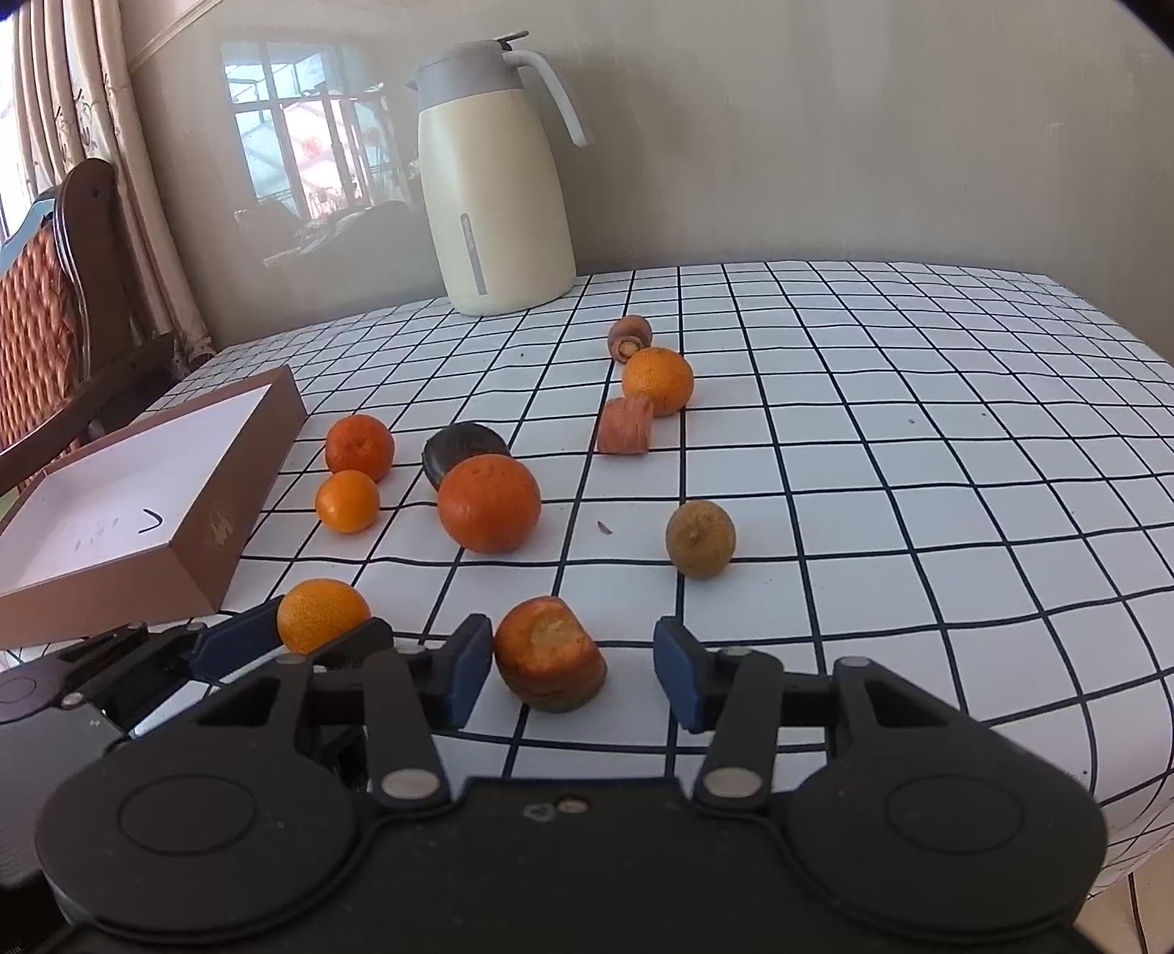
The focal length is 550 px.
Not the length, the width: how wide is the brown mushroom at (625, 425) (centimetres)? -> 2.5 cm
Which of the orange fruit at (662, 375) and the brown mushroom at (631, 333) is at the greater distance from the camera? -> The brown mushroom
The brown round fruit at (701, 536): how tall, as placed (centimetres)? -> 2.5 cm
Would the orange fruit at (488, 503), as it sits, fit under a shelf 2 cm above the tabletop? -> No
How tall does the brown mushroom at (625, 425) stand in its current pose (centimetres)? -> 2.6 cm
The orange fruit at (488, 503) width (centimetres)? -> 4.2 cm
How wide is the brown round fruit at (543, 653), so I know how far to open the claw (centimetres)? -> 2.8 cm
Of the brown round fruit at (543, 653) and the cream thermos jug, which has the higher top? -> The cream thermos jug
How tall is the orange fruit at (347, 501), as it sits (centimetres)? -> 2.7 cm
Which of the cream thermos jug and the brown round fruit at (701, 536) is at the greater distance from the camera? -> The cream thermos jug
